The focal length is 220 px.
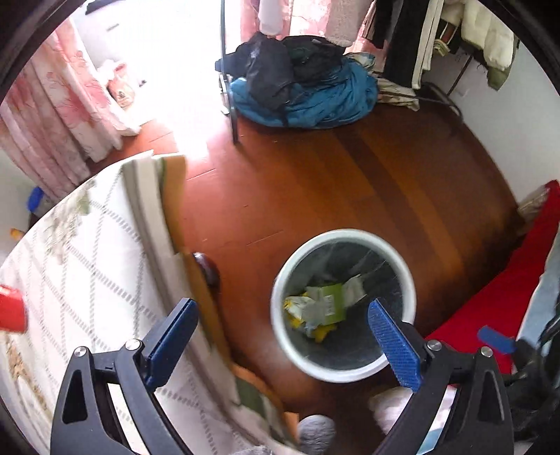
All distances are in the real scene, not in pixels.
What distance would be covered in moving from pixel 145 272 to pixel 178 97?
44.05 inches

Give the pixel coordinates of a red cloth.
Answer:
(490, 308)

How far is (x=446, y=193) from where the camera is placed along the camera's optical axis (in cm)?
74.1

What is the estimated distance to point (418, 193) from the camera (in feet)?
2.379

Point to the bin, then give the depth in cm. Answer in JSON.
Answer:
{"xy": [280, 308], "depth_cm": 31.5}

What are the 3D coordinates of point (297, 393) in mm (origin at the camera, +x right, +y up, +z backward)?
(46, -438, -486)

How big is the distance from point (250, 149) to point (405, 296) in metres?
0.684

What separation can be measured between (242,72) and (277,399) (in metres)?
1.018

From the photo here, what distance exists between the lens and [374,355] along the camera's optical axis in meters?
0.302

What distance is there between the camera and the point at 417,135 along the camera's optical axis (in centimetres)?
84.7

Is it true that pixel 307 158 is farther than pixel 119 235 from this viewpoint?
Yes

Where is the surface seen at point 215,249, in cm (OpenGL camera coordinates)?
(-19.5, -3.4, -61.1)

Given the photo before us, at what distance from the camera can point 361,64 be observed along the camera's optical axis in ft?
1.900

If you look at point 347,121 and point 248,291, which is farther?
point 347,121

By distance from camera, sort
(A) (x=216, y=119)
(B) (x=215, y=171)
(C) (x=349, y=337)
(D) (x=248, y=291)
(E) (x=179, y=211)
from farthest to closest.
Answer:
1. (A) (x=216, y=119)
2. (B) (x=215, y=171)
3. (D) (x=248, y=291)
4. (C) (x=349, y=337)
5. (E) (x=179, y=211)

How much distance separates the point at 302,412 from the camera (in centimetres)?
46.4

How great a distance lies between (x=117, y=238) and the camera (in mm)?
166

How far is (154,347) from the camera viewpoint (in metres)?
0.064

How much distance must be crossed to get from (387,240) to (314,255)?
0.392m
